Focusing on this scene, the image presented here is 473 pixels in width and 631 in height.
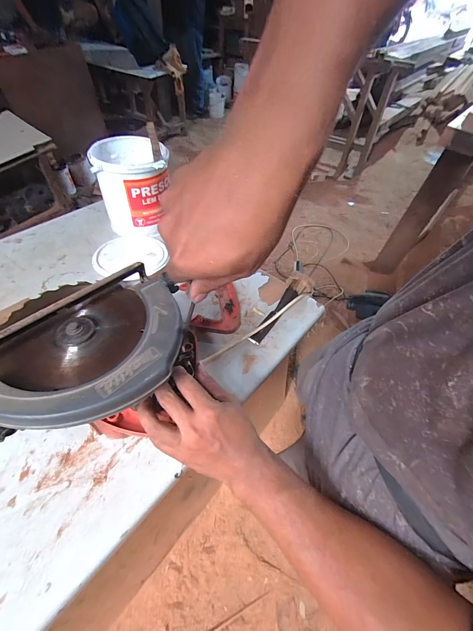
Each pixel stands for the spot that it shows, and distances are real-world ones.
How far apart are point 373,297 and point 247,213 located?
1.550 metres

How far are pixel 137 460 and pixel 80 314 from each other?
0.767 ft

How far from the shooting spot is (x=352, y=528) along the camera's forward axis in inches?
11.10

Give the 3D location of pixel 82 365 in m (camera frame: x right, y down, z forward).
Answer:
(-0.161, 0.052, 0.300)

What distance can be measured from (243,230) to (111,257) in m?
0.601

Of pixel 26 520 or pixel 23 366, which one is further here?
pixel 26 520

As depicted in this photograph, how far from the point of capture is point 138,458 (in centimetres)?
42.4

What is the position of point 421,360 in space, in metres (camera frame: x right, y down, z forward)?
(0.166, 0.041, 0.258)

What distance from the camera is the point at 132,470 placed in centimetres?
41.5

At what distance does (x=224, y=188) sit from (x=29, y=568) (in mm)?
469

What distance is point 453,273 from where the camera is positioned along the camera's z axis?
245 mm

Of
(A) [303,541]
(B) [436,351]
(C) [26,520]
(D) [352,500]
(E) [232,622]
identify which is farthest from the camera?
(E) [232,622]

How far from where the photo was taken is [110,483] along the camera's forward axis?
402 millimetres

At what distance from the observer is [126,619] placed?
0.798m

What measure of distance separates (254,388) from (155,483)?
8.48 inches

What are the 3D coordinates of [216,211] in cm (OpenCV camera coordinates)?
(-1.3, -6.8, 18.6)

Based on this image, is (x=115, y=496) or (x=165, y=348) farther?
(x=115, y=496)

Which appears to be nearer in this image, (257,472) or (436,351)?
(436,351)

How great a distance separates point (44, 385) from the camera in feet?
0.919

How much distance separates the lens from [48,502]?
38.0 cm

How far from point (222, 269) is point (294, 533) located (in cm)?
27.1

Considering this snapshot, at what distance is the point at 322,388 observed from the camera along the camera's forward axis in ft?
1.358

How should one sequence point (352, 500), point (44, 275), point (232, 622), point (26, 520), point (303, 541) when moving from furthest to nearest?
1. point (232, 622)
2. point (44, 275)
3. point (26, 520)
4. point (352, 500)
5. point (303, 541)
